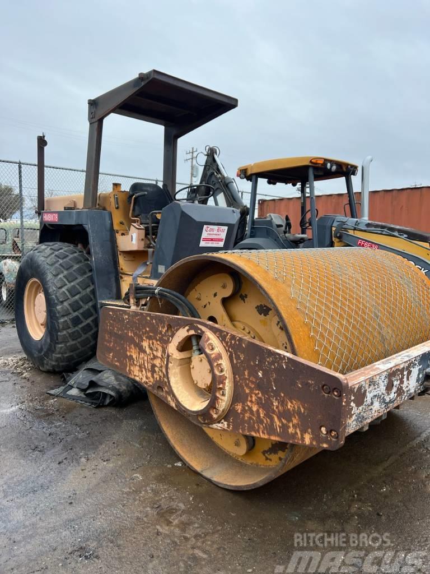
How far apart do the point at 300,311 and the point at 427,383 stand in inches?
29.5

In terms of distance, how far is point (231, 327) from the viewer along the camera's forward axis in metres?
2.27

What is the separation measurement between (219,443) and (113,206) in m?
2.44

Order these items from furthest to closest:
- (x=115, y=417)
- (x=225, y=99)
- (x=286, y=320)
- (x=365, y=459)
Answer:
1. (x=225, y=99)
2. (x=115, y=417)
3. (x=365, y=459)
4. (x=286, y=320)

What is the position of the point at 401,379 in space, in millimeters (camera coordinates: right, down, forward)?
(762, 376, 1802)

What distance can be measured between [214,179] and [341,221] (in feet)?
5.70

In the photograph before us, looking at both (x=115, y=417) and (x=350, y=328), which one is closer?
(x=350, y=328)

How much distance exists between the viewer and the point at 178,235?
3.32 metres

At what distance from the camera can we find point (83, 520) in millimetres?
2080

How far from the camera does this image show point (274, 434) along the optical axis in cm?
172

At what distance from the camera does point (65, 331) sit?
11.9ft

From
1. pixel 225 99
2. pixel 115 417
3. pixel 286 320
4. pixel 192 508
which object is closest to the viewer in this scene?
pixel 286 320

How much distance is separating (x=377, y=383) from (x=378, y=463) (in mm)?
1229

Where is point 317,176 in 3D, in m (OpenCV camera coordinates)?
(1.43, -1.53, 6.12)

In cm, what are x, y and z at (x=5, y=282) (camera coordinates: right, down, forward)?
(-355, -8, 747)

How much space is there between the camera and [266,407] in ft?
5.68

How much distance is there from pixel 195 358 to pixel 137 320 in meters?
0.46

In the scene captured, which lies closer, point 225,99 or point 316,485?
point 316,485

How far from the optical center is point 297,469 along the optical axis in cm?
251

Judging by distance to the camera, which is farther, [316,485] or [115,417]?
[115,417]

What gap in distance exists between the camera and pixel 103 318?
256 cm

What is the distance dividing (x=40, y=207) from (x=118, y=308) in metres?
2.79

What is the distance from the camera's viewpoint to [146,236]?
3.89 m
